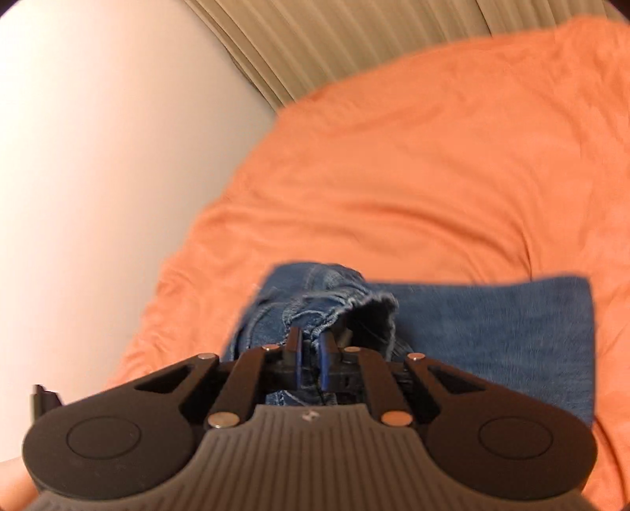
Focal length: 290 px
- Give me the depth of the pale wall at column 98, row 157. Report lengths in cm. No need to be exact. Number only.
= 97
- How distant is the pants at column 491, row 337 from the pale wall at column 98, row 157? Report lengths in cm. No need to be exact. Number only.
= 144
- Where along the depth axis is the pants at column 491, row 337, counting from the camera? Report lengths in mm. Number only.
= 231
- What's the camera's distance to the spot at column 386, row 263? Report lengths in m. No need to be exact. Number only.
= 0.36
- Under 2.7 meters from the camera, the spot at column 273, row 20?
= Yes
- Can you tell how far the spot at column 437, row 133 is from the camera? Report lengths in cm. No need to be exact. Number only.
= 47
